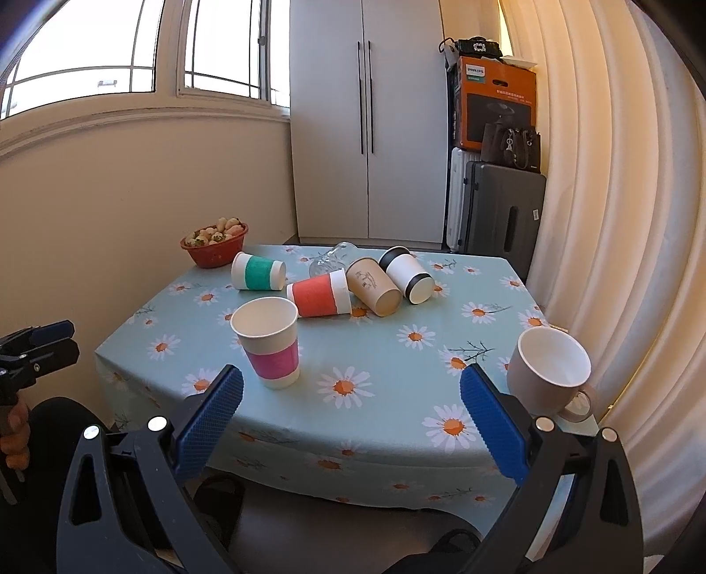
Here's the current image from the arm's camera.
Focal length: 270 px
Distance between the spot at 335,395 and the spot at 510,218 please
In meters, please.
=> Just about 1.19 meters.
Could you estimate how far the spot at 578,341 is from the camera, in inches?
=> 30 inches from the camera.
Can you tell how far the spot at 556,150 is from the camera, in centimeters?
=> Roughly 81 centimeters.
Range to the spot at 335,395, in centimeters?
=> About 29 centimeters from the camera.
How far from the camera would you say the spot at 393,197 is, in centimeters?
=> Approximately 165 centimeters.
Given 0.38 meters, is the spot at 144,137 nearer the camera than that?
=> no
